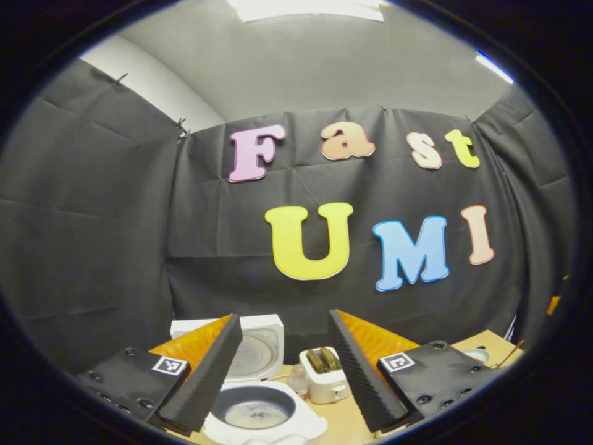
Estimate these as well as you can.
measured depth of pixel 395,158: 82 cm
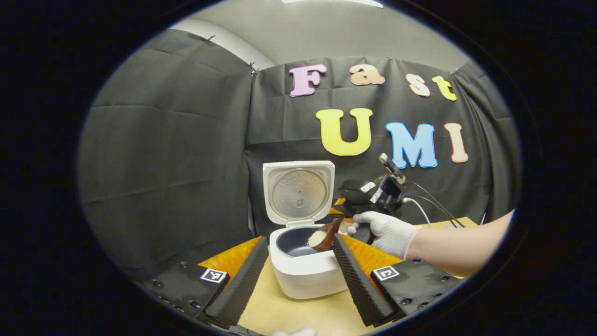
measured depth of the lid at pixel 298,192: 52 cm
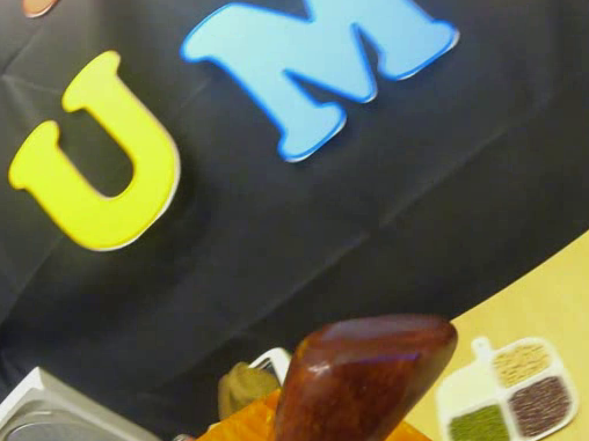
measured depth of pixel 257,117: 56 cm
